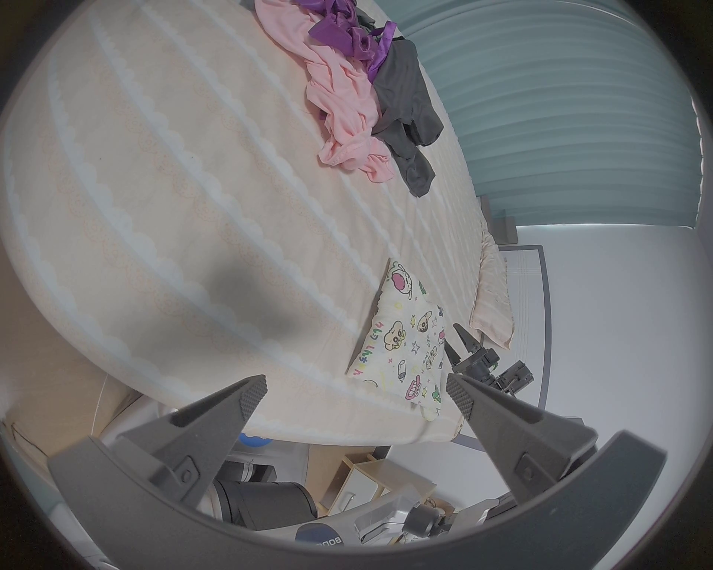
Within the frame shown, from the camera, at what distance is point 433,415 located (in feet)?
1.181

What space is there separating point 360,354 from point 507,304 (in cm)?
119.7

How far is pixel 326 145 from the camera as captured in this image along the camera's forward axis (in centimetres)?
21.2

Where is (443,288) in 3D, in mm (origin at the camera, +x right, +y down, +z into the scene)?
(254, 9, 528)

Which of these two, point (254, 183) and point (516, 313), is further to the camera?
point (516, 313)

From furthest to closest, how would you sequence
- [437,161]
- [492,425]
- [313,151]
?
1. [437,161]
2. [313,151]
3. [492,425]

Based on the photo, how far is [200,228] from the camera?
0.425ft

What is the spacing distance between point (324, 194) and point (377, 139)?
138 mm

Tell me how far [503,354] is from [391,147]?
122.0 cm

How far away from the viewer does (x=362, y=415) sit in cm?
27.9

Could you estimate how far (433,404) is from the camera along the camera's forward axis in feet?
1.151

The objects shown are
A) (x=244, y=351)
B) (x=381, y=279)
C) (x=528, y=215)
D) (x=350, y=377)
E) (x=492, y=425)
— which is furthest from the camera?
(x=528, y=215)

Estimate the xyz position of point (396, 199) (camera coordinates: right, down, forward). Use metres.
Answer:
(0.076, -0.163, 0.342)

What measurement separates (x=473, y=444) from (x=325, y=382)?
1108mm

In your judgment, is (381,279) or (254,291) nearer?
(254,291)

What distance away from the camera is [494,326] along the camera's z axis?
34.49 inches

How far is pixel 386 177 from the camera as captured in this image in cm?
30.8

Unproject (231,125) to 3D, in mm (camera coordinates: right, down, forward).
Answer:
(-124, -158, 135)

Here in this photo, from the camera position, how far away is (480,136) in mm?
1003

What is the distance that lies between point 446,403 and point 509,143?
1.667 metres

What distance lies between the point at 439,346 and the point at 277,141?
0.451 meters

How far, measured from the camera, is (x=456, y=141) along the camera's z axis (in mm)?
876

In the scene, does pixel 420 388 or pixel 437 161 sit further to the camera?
pixel 437 161
